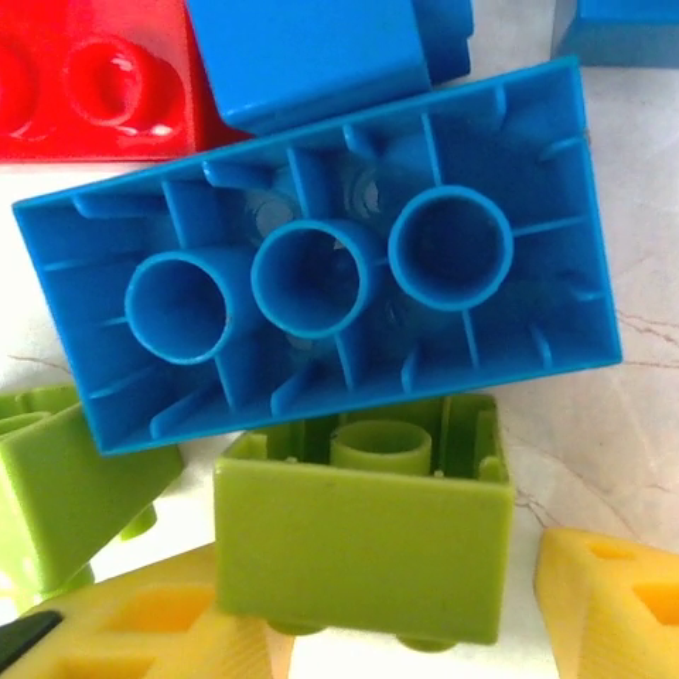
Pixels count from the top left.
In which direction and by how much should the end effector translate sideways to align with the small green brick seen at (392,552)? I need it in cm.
Left: 0.4 centimetres
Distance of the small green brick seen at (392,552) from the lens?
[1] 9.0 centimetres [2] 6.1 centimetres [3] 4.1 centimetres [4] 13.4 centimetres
[2] 6.1 centimetres
